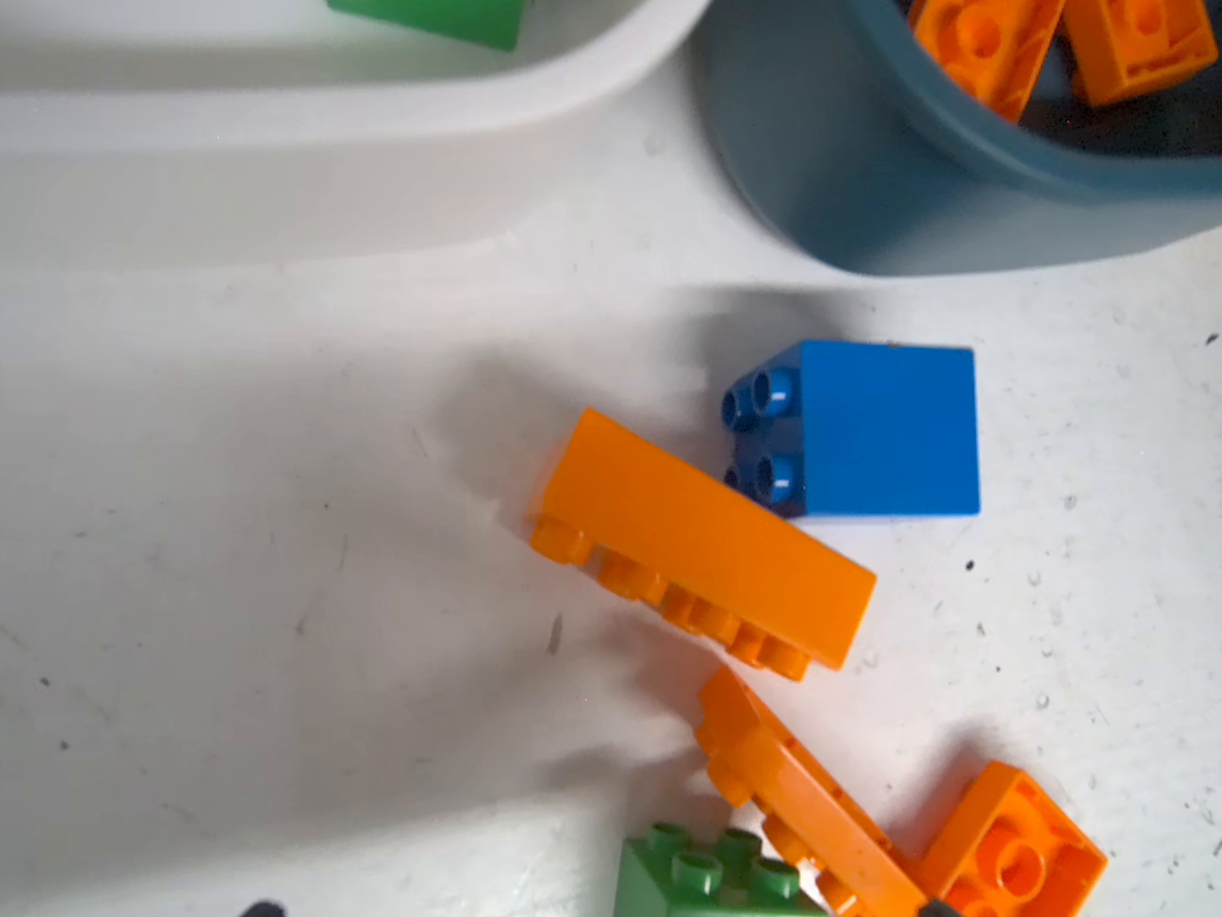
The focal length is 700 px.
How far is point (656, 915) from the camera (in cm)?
12.8
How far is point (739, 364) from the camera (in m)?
0.162
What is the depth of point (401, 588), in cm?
14.4
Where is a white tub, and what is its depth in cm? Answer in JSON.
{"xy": [174, 125], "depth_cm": 7.8}
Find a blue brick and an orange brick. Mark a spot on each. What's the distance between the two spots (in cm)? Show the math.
Blue brick: pixel (850, 418), depth ≈ 13.3 cm
Orange brick: pixel (746, 583), depth ≈ 12.8 cm
Difference across the image ≈ 3.6 cm
Depth difference = 13.3 − 12.8 = 0.5 cm
Total distance = √(difference across the image² + depth difference²) = √(3.6² + 0.5²) = 3.6 cm
